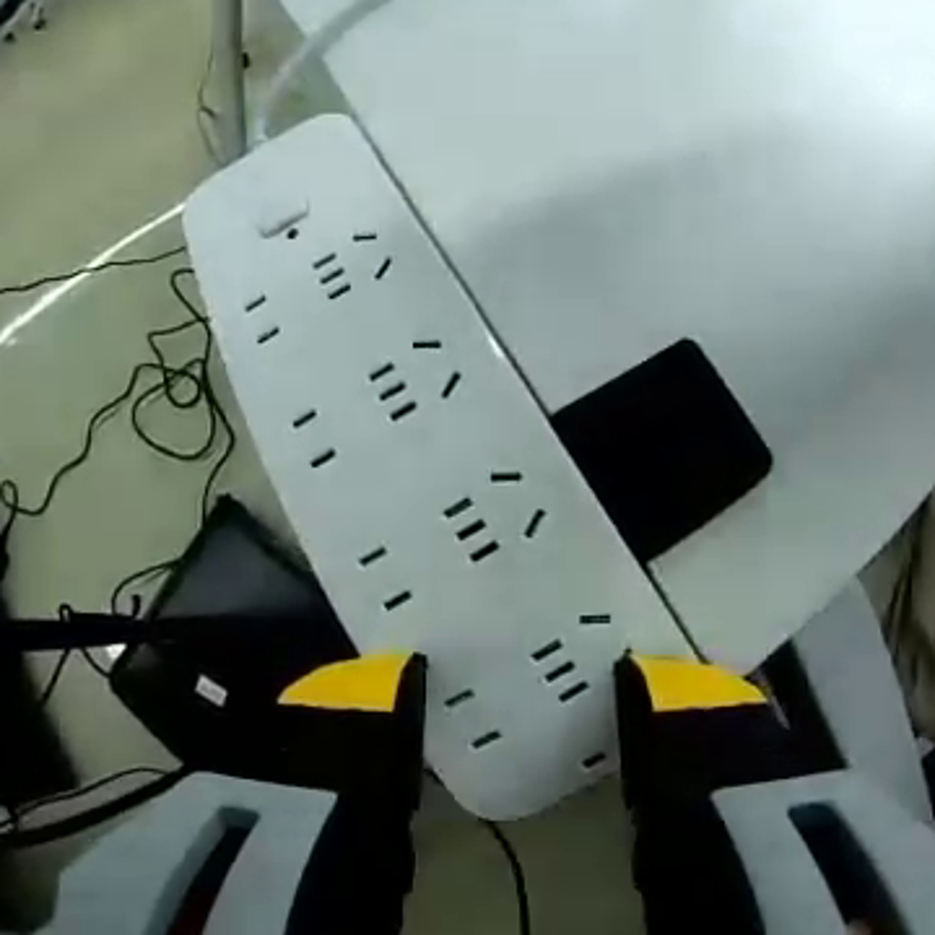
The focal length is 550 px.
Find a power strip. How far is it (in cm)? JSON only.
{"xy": [461, 546], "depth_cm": 13.1}
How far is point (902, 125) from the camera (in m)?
0.23
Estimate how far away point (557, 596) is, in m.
0.13
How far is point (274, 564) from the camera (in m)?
0.77
